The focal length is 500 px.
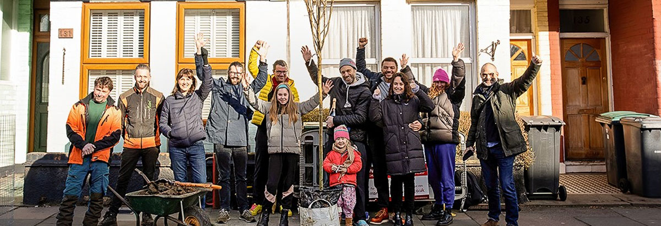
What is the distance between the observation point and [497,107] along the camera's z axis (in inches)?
217

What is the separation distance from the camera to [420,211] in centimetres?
656

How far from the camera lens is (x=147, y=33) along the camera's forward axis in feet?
26.2

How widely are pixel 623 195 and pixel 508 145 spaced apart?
3320 mm

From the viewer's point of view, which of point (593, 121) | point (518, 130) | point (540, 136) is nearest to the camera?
point (518, 130)

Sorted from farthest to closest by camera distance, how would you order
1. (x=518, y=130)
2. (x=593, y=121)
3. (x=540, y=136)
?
1. (x=593, y=121)
2. (x=540, y=136)
3. (x=518, y=130)

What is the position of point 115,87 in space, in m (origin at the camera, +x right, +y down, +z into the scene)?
(-3.50, -0.42, 8.08)

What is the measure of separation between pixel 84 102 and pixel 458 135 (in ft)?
14.4

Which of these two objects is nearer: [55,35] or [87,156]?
[87,156]

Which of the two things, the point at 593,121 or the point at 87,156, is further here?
the point at 593,121

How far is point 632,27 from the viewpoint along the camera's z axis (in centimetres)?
920

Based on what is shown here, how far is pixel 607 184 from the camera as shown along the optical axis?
823 cm

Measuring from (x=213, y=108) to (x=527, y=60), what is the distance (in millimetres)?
6443

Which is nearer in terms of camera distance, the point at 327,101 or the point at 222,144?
the point at 222,144

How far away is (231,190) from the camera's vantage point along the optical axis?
21.6 ft

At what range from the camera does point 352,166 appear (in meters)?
5.41

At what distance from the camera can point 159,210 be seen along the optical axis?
4805 millimetres

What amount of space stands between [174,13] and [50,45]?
2.01m

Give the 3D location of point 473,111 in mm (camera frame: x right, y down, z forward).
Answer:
(1660, -22, 5766)

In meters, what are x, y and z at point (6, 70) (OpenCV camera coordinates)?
(-5.89, -0.77, 9.02)

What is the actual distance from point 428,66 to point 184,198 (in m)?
4.91

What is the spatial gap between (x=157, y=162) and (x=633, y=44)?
8519 millimetres

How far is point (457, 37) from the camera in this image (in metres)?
8.41
